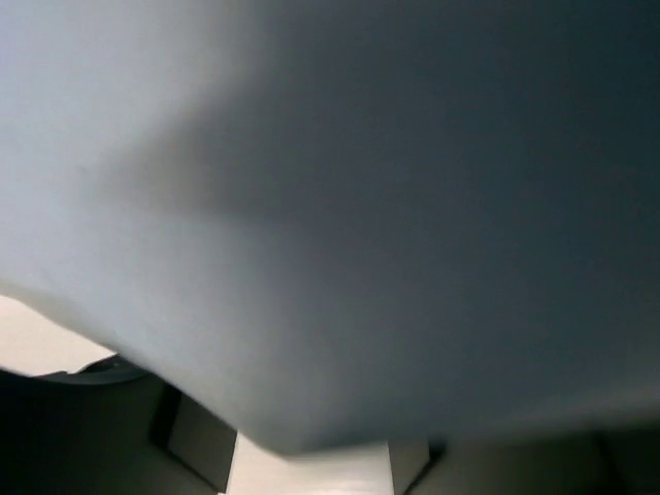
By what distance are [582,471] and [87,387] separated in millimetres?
50

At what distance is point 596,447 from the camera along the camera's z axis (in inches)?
1.18

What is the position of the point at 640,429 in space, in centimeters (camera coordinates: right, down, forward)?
(2.4, 1.3, 3.0)

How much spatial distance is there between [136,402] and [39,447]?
0.014 m

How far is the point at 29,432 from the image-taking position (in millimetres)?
43

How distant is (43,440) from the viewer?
0.149 ft

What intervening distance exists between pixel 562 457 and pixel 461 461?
2.5 centimetres

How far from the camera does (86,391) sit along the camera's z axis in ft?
0.151

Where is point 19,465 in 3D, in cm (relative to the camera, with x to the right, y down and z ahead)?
(-3.2, 2.2, 4.2)

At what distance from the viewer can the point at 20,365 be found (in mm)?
225

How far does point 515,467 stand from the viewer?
0.043 m

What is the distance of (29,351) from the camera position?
22.7 cm

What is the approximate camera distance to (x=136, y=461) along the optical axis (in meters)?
0.064

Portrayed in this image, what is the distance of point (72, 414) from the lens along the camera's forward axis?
4.9cm

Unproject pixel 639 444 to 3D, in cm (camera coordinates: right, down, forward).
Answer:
(2.4, 1.5, 3.1)
